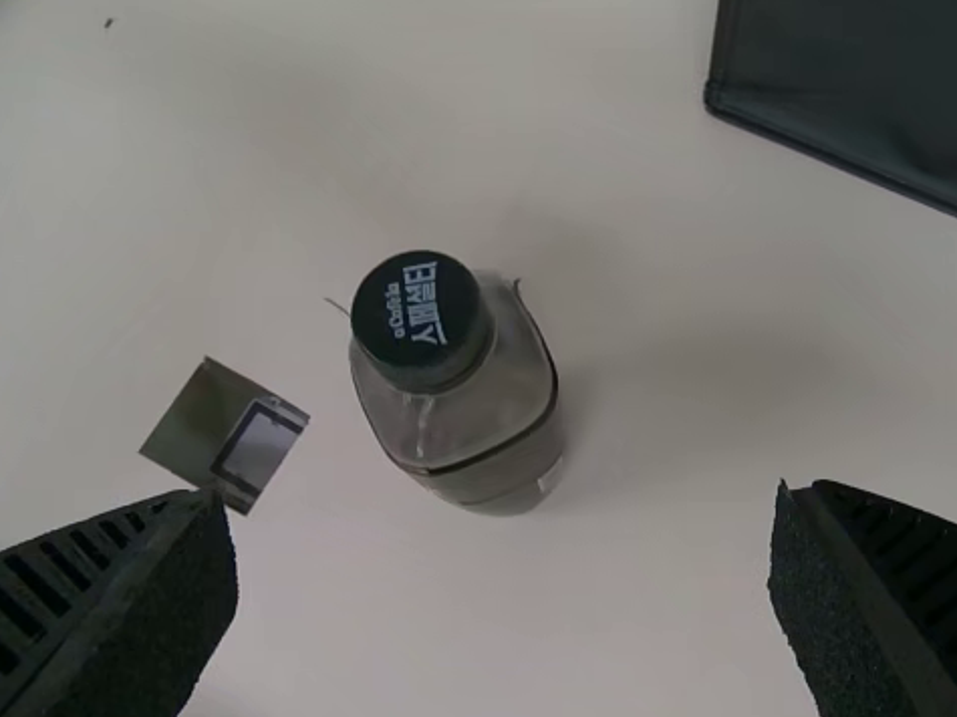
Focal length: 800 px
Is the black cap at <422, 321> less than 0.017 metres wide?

no

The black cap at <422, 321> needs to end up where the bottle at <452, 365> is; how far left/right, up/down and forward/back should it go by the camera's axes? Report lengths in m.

right 0.008 metres; down 0.012 metres; forward 0.003 metres

